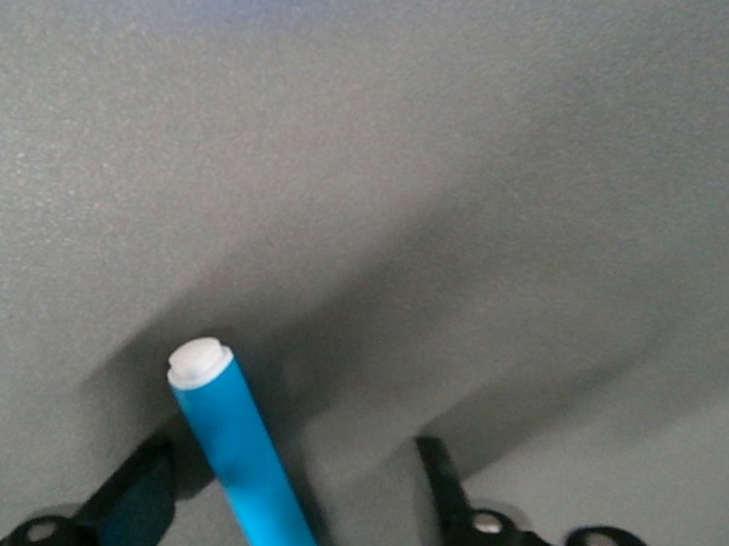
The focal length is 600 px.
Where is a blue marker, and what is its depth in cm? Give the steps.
Location: (262, 489)
Endpoints: (230, 503), (289, 477)
Span in pixels = sqrt((289 - 230)**2 + (503 - 477)**2) = 64 px
Actual span ~ 1.5 cm
Depth = focal length * actual span / span in pixels = 600 * 1.5 / 64 = 14.1 cm
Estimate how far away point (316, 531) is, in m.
0.156
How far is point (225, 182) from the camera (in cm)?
12.5
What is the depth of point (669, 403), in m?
0.150
